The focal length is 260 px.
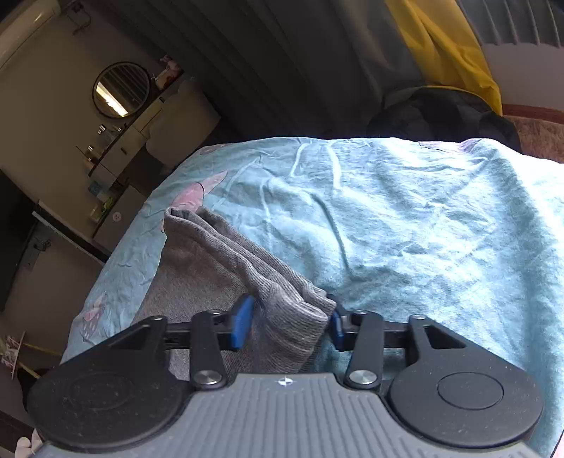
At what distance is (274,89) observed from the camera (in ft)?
3.38

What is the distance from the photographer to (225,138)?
1.52 m

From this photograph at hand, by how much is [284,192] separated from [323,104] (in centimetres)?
79.5

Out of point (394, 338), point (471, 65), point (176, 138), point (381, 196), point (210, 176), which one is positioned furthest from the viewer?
point (176, 138)

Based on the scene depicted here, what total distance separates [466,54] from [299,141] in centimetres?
64.3

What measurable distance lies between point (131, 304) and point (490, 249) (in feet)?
1.26

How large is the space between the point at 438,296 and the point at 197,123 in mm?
1341

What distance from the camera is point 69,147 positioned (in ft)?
4.01

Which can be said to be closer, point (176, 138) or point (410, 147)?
point (410, 147)

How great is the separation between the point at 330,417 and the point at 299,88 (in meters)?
1.12

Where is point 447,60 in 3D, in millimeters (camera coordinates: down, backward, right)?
(-508, -511, 457)

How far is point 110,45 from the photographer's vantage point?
3.805 feet

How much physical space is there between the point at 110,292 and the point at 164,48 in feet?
4.82

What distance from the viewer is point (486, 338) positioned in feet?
0.29

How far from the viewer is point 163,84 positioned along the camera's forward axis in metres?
1.37

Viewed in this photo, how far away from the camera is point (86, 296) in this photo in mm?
1530

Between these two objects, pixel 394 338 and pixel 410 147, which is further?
pixel 410 147

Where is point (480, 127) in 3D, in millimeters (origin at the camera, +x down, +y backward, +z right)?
(-268, -459, 463)

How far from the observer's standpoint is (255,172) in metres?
0.33

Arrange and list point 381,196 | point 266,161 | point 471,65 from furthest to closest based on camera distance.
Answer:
point 471,65
point 266,161
point 381,196

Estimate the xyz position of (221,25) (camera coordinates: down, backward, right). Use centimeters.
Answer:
(-88.6, -80.3, -26.8)

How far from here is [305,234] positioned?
0.19 metres
